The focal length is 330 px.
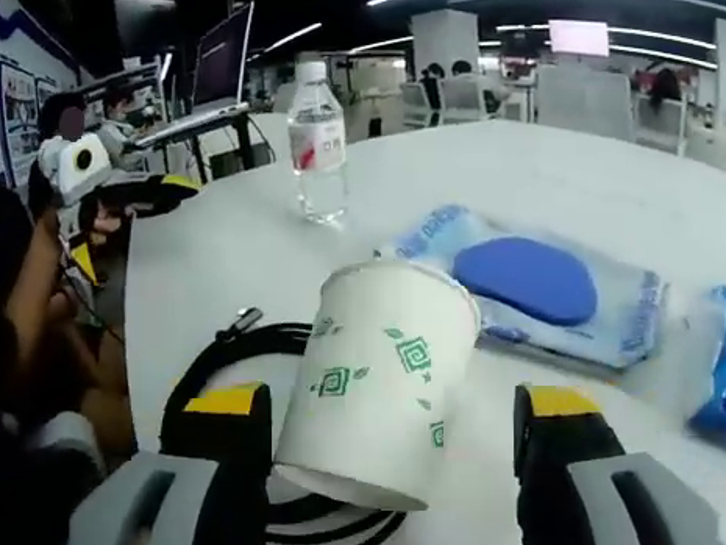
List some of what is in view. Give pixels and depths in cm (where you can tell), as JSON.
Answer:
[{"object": "coiled black cable", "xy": [224, 363]}, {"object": "blue wipes pack", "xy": [544, 291], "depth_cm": 19.7}, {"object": "white paper cup", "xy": [380, 378], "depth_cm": 9.7}, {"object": "laptop", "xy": [224, 96], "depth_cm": 63.5}, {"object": "water bottle", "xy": [319, 150]}]

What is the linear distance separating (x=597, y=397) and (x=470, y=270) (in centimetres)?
12.6

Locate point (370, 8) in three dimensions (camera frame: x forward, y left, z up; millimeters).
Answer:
(4250, -50, 4382)

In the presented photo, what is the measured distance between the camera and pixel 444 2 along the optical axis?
4.018 m

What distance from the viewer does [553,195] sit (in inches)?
14.86

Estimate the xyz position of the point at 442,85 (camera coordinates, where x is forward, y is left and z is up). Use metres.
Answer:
(2.706, -0.738, 1.762)

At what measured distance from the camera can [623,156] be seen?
54.9 centimetres

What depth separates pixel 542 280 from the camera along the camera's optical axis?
20.4cm

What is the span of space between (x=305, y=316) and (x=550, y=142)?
74.2cm

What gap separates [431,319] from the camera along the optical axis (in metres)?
0.113

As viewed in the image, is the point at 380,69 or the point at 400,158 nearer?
the point at 400,158

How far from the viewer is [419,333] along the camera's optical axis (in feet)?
0.354

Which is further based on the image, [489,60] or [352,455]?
[489,60]

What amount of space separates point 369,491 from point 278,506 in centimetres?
5.3

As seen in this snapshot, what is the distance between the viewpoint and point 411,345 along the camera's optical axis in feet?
0.344

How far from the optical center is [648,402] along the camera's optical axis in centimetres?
12.2

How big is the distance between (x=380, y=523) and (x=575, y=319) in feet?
0.522

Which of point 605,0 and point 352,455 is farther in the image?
point 605,0
